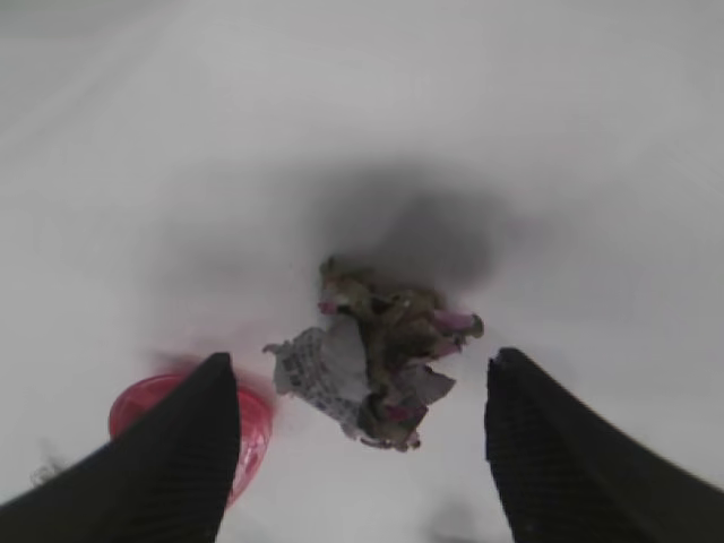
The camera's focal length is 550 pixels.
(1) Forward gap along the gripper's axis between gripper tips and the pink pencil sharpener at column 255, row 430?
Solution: approximately 2.1 centimetres
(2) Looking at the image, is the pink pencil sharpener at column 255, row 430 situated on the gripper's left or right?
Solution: left
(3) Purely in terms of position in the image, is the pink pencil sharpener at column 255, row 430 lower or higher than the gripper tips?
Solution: lower
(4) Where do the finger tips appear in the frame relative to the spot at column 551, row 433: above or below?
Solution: above
